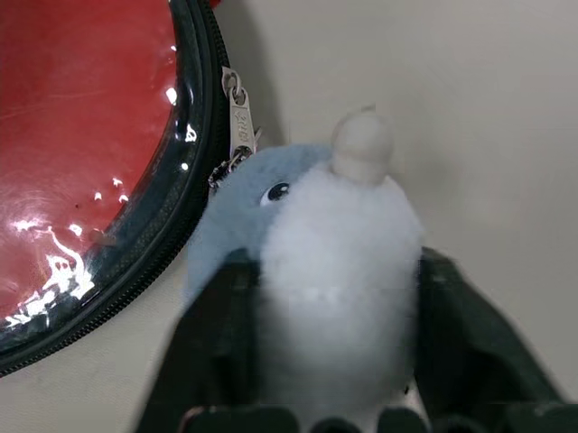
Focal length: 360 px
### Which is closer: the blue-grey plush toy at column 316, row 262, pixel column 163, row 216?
the blue-grey plush toy at column 316, row 262

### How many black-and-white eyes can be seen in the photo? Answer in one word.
One

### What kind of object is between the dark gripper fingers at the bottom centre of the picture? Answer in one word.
Plush

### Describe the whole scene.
A blue-grey and white plush toy sits between the dark fingers of a gripper, above a plain pale surface. To its left is part of a shiny red item with a rounded black edge and a zipper. A metal zipper pull and a small ball chain are next to the toy.

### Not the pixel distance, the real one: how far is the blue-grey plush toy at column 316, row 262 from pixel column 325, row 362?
20mm

